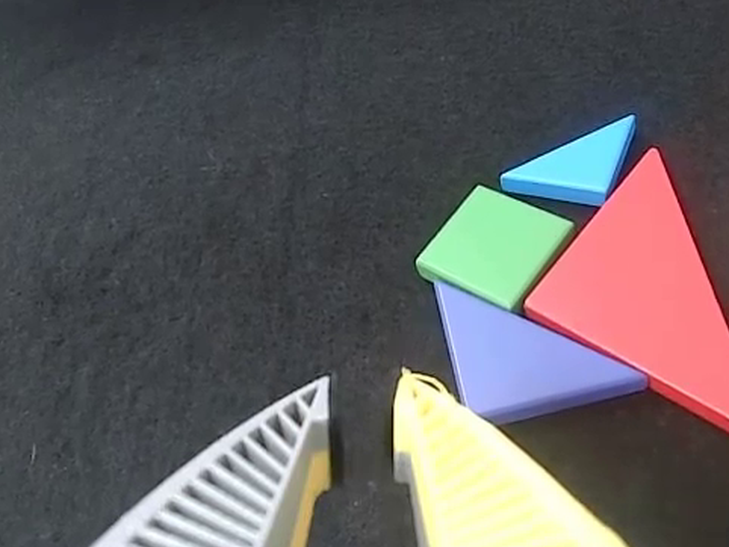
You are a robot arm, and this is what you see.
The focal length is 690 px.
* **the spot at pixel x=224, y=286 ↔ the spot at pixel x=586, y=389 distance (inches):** 5.0
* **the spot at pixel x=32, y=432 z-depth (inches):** 9.1
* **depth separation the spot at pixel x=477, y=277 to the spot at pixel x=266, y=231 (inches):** 1.9
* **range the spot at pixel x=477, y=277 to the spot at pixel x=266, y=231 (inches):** 3.4
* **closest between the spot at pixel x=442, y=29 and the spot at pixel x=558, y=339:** spot at pixel x=558, y=339
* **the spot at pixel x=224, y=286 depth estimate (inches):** 9.6
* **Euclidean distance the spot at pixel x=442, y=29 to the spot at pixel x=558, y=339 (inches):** 6.1
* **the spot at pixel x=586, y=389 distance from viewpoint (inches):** 7.0
